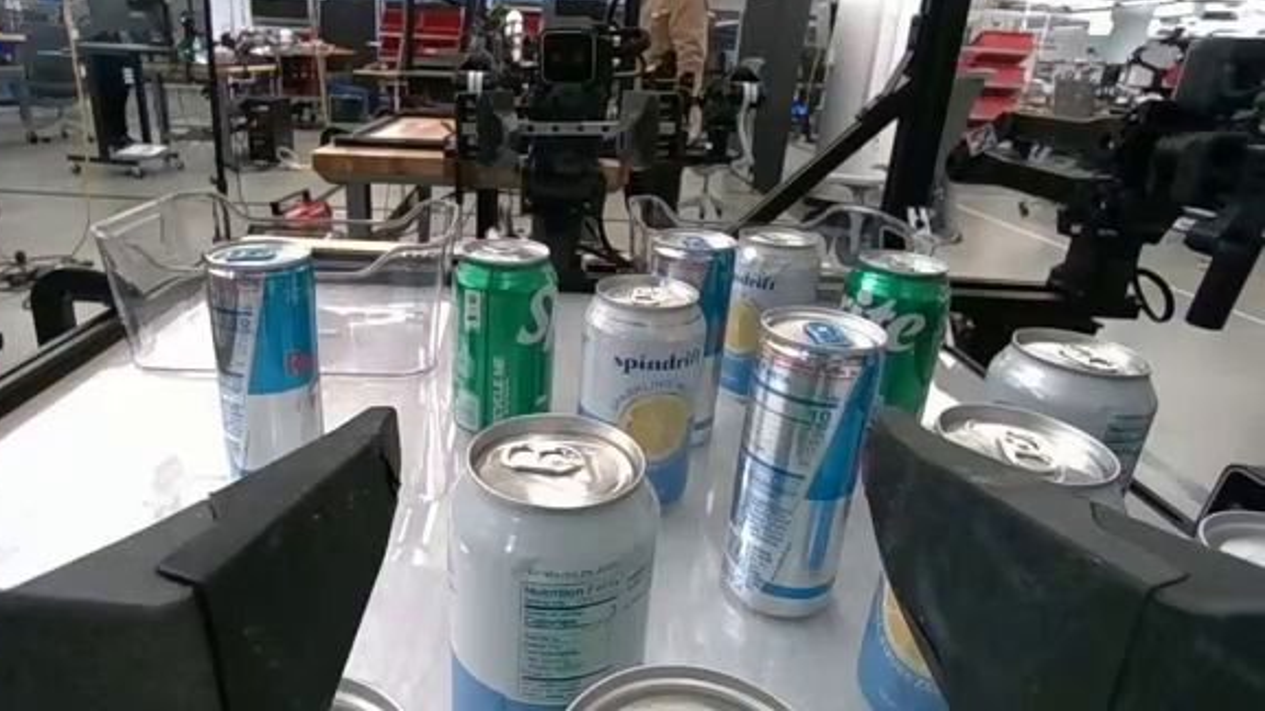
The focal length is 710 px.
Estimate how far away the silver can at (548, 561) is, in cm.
21.7
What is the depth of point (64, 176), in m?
4.729
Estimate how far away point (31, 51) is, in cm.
448.3
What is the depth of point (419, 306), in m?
0.700
